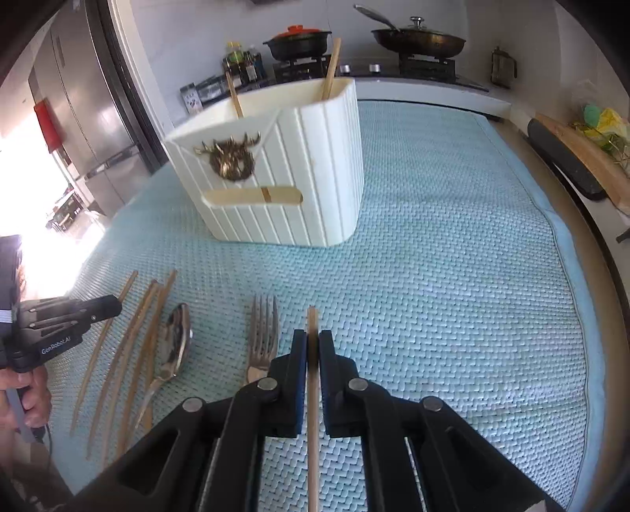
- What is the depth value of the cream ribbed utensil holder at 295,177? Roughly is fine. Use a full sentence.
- From where the picture was taken, the cream ribbed utensil holder at 295,177 is about 16 centimeters away.
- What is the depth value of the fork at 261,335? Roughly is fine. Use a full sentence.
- From where the picture was taken, the fork at 261,335 is about 17 centimeters away.
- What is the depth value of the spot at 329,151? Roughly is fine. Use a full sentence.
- From where the picture was taken, the spot at 329,151 is about 14 centimeters away.
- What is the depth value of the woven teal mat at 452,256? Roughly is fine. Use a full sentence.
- From where the picture was taken, the woven teal mat at 452,256 is about 19 centimeters away.
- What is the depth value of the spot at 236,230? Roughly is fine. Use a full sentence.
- From where the picture was taken, the spot at 236,230 is about 23 centimeters away.
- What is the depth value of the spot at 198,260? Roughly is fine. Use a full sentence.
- From where the picture was taken, the spot at 198,260 is about 24 centimeters away.
